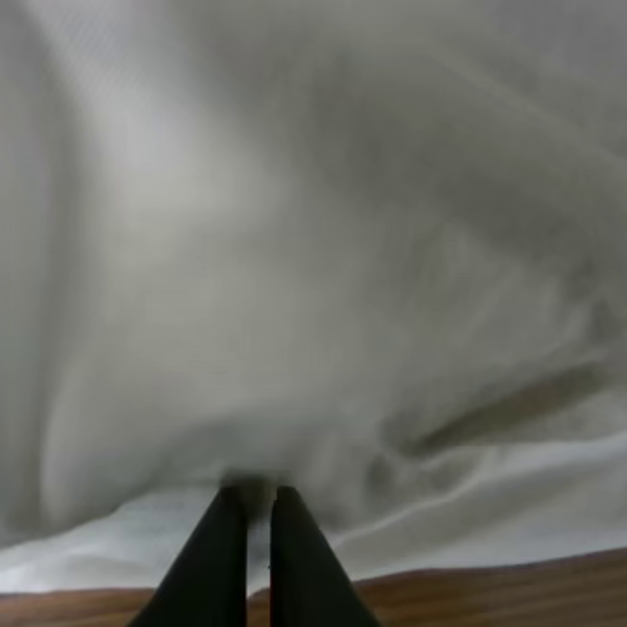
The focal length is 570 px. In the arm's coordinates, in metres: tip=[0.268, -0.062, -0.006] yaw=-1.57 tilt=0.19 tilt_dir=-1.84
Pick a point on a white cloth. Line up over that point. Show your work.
White cloth: pixel (145, 244)
Going straight down, the gripper lands at: (251, 483)
Offset right in the picture ≈ -0.015 m
Offset up in the picture ≈ 0.046 m
Picture right, in the arm's axes = (cos(yaw), sin(yaw)) = (cos(-1.57), sin(-1.57)) = (0.001, -1.000)
Picture up, in the arm's axes = (-sin(yaw), cos(yaw)) = (1.000, 0.001)
Move = offset right · picture right + offset up · picture up = -0.015 · (0.001, -1.000) + 0.046 · (1.000, 0.001) = (0.046, 0.015) m
Goal = tip + move = (0.268, -0.062) + (0.046, 0.015) = (0.314, -0.047) m
Distance to move = √(0.046² + 0.015²) = 0.048 m
Already lined up (within 0.02 m)? 0.048 ≥ 0.02, so no
